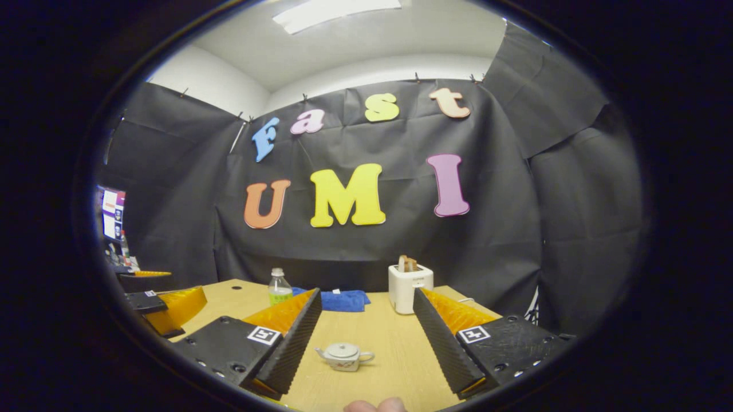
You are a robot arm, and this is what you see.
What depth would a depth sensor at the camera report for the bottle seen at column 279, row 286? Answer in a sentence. Measured from the camera, the bottle seen at column 279, row 286 is 14.4 inches away.
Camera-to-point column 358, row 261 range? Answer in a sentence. The distance between the lens and point column 358, row 261 is 29.6 inches.
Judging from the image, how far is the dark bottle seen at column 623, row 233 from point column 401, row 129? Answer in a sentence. I don't see any dark bottle in this image.
